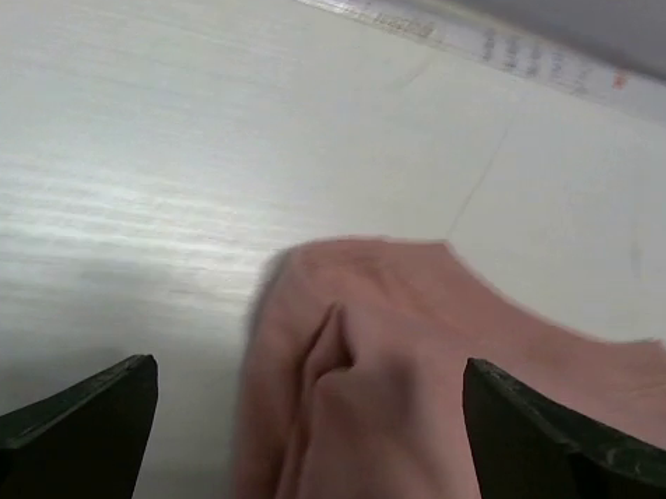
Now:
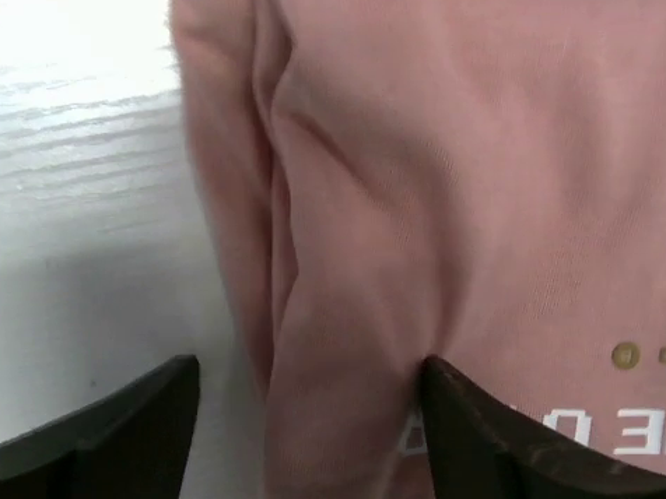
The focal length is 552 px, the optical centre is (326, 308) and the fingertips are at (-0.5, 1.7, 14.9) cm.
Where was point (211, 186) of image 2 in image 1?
[247, 419]
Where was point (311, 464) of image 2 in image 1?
out of view
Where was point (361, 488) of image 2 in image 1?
out of view
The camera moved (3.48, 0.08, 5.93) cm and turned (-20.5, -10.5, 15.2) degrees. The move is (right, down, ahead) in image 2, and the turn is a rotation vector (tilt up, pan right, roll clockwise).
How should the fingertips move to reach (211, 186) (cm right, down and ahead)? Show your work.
Same point in image 1: (247, 419)
Lens distortion: small
Without the rotation = (247, 419) rotated by (20.5, 10.5, -15.2) degrees = (354, 224)
Parallax in x = 354 - 211 = 143 px
Pixels from centre = 354 - 326 = 28 px
Depth = (focal length * move right - pixels from centre * move ahead) / parallax = (552 * 3.48 - 28 * 5.93) / 143 = (1920.96 - 166.04) / 143 = 1754.92 / 143 = 12.3 cm
Right of the camera = (x - centre x) * depth / focal length = (211 - 326) * 12.3 / 552 = -2.6 cm
Down from the camera = (y - centre y) * depth / focal length = (186 - 308) * 12.3 / 552 = -2.7 cm
Offset = (right, down, depth) - fingertips = (-2.6, -2.7, 12.3) - (-0.5, 1.7, 14.9) = (-2.1, -4.4, -2.6) cm
Between the fingers? no
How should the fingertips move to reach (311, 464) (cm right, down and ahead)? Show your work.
Same point in image 1: out of view, so can't triangulate
Depth by eye: about 13.1 cm
Right of the camera = (x - centre x) * depth / focal length = (311 - 326) * 13.1 / 552 = -0.4 cm
Down from the camera = (y - centre y) * depth / focal length = (464 - 308) * 13.1 / 552 = 3.7 cm
Offset = (right, down, depth) - fingertips = (-0.4, 3.7, 13.1) - (-0.5, 1.7, 14.9) = (0.1, 2.0, -1.8) cm
Between the fingers? maybe
